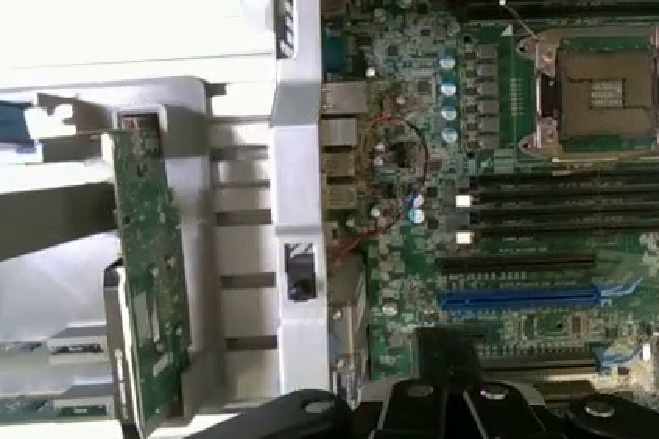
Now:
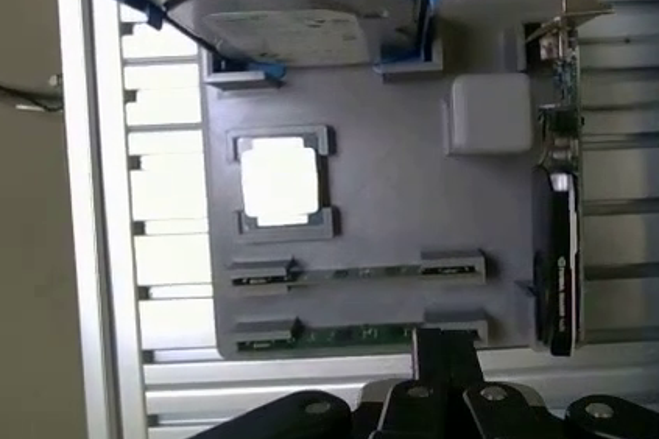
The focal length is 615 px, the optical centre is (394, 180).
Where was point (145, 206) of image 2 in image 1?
out of view
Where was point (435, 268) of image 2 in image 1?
[65, 346]
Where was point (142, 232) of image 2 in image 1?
out of view
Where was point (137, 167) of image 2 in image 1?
out of view
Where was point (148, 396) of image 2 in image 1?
out of view
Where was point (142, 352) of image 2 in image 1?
out of view
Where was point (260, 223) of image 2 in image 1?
out of view
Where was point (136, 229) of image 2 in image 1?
out of view
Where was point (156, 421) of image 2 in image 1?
out of view
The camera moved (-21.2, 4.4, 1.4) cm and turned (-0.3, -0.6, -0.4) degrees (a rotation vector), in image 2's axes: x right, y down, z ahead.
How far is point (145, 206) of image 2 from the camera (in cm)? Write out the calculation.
In image 1: out of view, so can't triangulate
Estimated depth ~ 37.0 cm
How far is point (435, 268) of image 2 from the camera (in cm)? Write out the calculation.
In image 1: (65, 346)
Lens distortion: small
With the camera's turn undone = (65, 346) rotated by (0.3, 0.6, 0.4) degrees = (73, 339)
Parallax in x = 73 - 435 = -362 px
Pixels from centre = 73 - 394 = -321 px
Depth = (focal length * move right - pixels from centre * move ahead) / parallax = (615 * (-21.2) - (-321) * 1.4) / (-362) = (-13038 - (-449.4)) / (-362) = -12588.6 / (-362) = 34.8 cm
